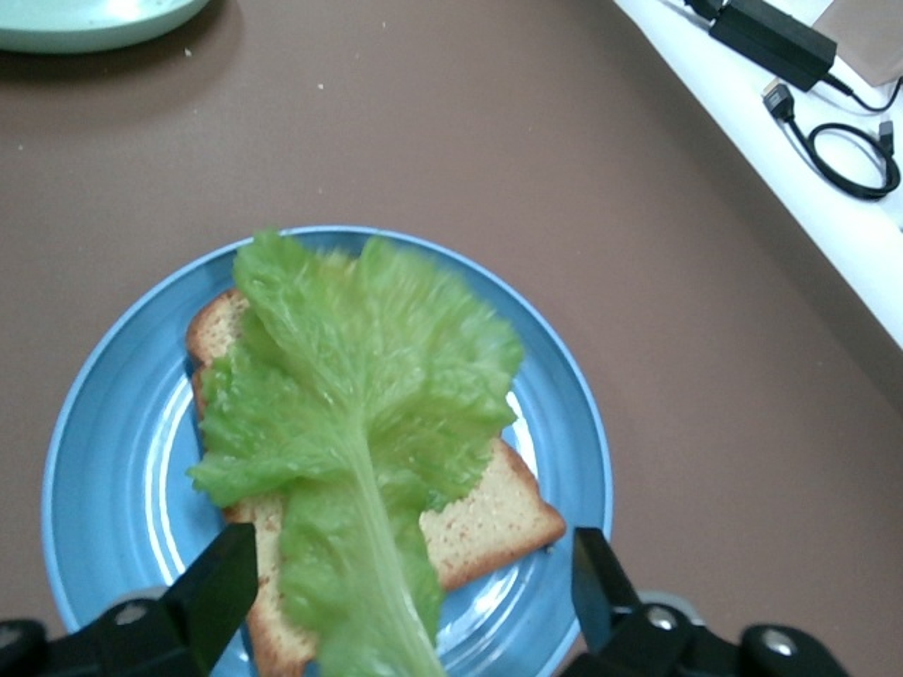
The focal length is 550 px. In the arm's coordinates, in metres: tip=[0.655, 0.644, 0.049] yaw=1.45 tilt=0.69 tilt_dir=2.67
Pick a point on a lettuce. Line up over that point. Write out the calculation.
Lettuce: pixel (356, 401)
Where the gripper would land: (408, 548)
Offset right in the picture: about -0.021 m
Offset up in the picture: about 0.046 m
Picture right, in the arm's axes = (cos(yaw), sin(yaw)) = (cos(1.45), sin(1.45)) = (0.121, 0.993)
Picture up, in the arm's axes = (-sin(yaw), cos(yaw)) = (-0.993, 0.121)
Move = offset right * picture right + offset up * picture up = -0.021 * (0.121, 0.993) + 0.046 * (-0.993, 0.121) = (-0.048, -0.015) m
Target = tip + move = (0.655, 0.644) + (-0.048, -0.015) = (0.607, 0.629) m
Length of the move = sqrt((-0.048)^2 + (-0.015)^2) = 0.050 m
Lined up before moving (within 0.02 m)? 0.050 >= 0.02, so no
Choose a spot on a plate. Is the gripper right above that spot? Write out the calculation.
Plate: pixel (127, 521)
Where the gripper would land: (408, 548)
Offset right in the picture: about -0.090 m
Offset up in the picture: about 0.009 m
Picture right, in the arm's axes = (cos(yaw), sin(yaw)) = (cos(1.45), sin(1.45)) = (0.121, 0.993)
Picture up, in the arm's axes = (-sin(yaw), cos(yaw)) = (-0.993, 0.121)
Move = offset right * picture right + offset up * picture up = -0.090 * (0.121, 0.993) + 0.009 * (-0.993, 0.121) = (-0.020, -0.088) m
Target = tip + move = (0.655, 0.644) + (-0.020, -0.088) = (0.635, 0.556) m
Length of the move = sqrt((-0.020)^2 + (-0.088)^2) = 0.090 m
Lined up (within 0.02 m)? 0.090 >= 0.02, so no
